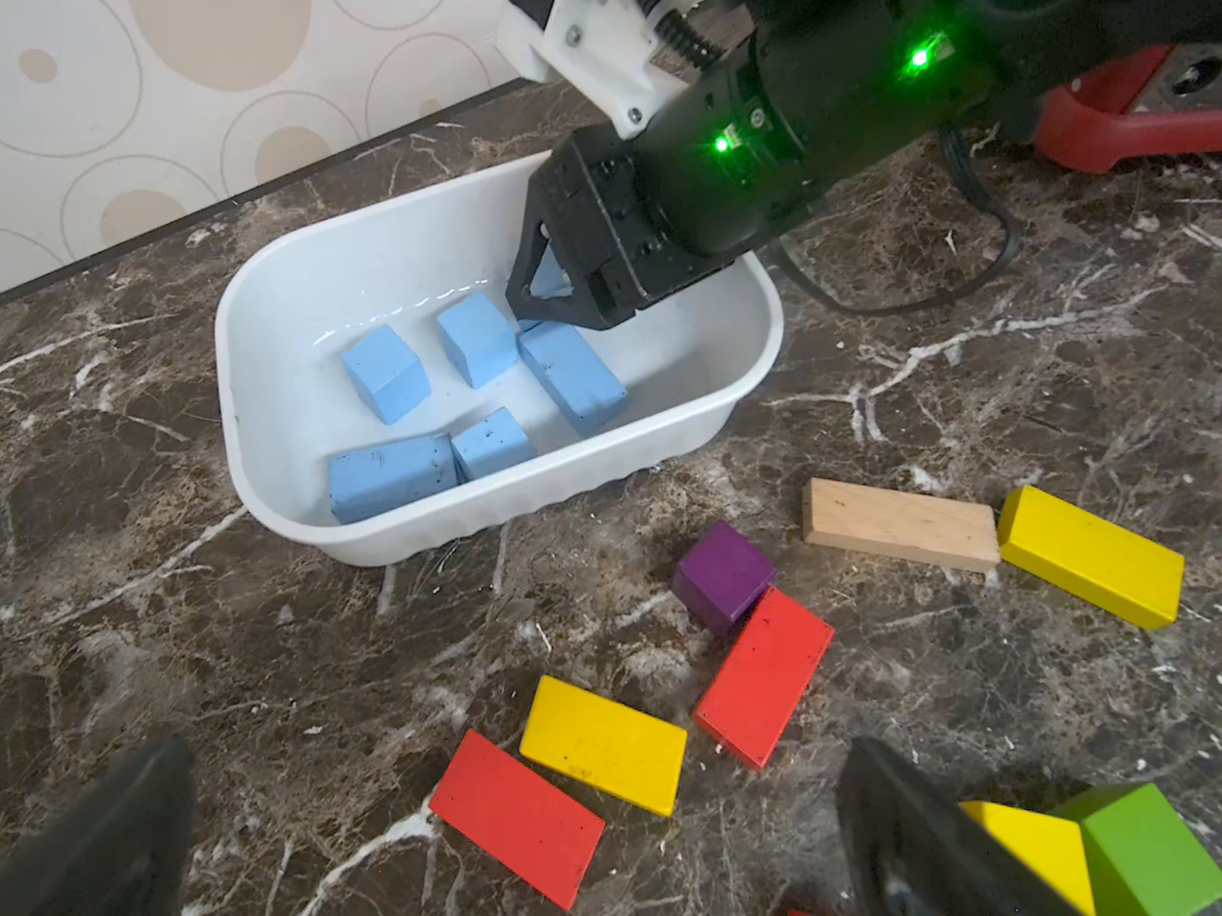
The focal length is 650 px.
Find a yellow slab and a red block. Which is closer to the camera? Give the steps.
Yellow slab: pixel (1073, 547), depth: about 26.9 cm
Red block: pixel (496, 801), depth: about 24.1 cm
Comparison: 24.1 < 26.9
Closer to the camera: red block
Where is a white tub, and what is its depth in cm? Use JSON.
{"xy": [386, 264], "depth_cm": 34.6}
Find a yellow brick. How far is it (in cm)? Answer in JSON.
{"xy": [1047, 841], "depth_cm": 20.9}
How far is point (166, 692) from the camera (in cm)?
28.5
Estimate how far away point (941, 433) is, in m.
0.316
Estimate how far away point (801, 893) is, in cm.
23.1
